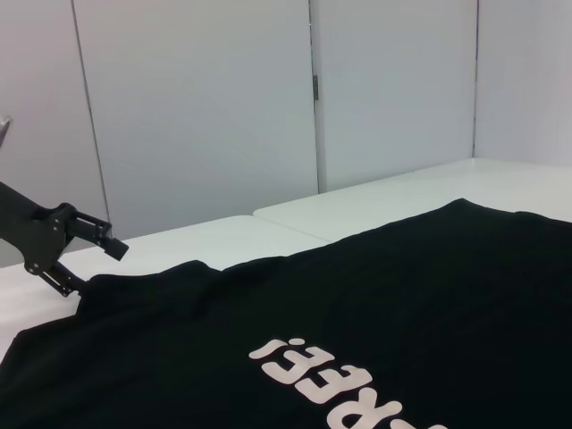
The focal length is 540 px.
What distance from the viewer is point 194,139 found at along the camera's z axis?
947mm

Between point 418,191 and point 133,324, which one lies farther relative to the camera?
point 418,191

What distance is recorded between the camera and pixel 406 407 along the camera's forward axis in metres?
0.35

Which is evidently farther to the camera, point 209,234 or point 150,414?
point 209,234

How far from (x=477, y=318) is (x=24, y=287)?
19.23 inches

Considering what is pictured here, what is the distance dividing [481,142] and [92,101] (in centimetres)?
79.6

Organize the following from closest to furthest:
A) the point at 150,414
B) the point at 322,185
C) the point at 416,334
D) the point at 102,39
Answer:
the point at 150,414
the point at 416,334
the point at 102,39
the point at 322,185

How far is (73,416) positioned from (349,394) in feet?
0.61

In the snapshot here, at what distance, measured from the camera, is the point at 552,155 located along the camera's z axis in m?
1.06

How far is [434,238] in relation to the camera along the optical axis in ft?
2.26

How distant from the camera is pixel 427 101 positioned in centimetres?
111.3

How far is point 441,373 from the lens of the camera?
0.39 metres

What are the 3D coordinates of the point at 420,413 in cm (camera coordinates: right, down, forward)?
(8.2, 12.6, 34.8)

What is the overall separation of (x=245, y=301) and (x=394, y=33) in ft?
2.31

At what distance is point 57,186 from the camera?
944 mm

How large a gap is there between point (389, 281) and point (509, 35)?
737mm

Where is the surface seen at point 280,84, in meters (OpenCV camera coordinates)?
(-0.020, -0.233, 0.960)

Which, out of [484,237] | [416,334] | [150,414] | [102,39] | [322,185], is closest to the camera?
[150,414]

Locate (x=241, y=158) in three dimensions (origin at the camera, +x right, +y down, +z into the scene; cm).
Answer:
(-9.0, -10.4, 97.8)

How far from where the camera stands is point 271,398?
37.5cm

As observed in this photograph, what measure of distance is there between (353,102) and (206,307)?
2.038 feet

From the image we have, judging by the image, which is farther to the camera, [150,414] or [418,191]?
[418,191]

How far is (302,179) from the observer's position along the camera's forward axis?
1.02 m
